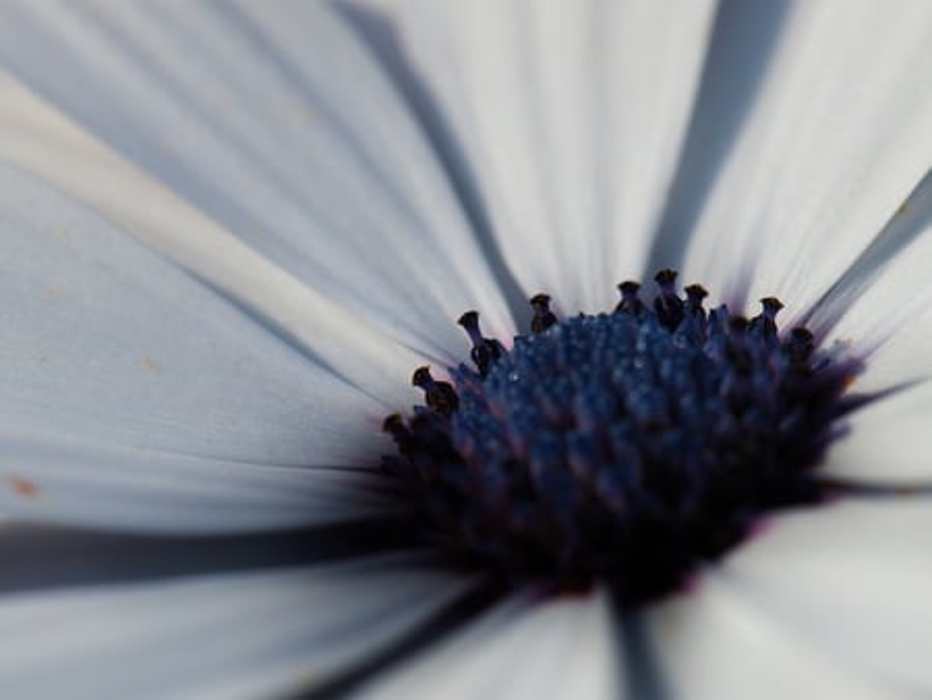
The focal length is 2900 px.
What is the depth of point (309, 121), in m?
0.089
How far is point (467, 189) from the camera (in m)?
0.092
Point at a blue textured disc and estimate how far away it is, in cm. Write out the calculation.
Pixel: (620, 442)
Edge pixels: (400, 487), (856, 400)
Size in the image = sqrt((856 - 400)^2 + (487 - 400)^2) = 464 px
Real size: about 1.2 cm
Depth = focal length * real size / size in the image = 2900 * 1.2 / 464 = 7.5 cm
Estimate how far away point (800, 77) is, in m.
0.090
